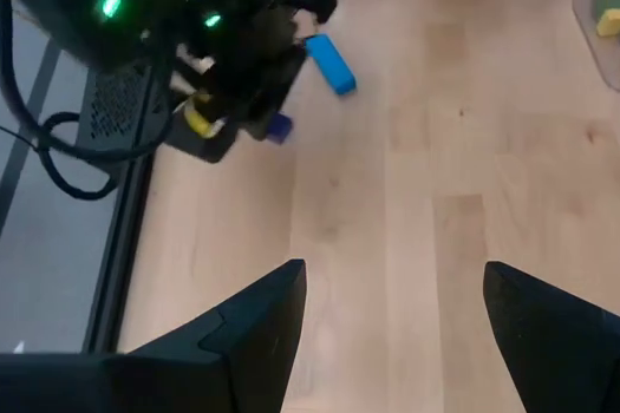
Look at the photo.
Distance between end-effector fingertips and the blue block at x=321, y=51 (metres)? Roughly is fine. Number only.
0.38

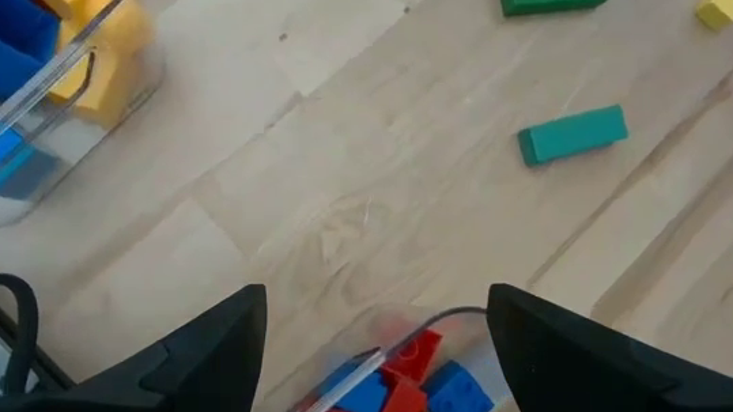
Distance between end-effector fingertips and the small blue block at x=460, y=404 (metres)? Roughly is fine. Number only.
0.19

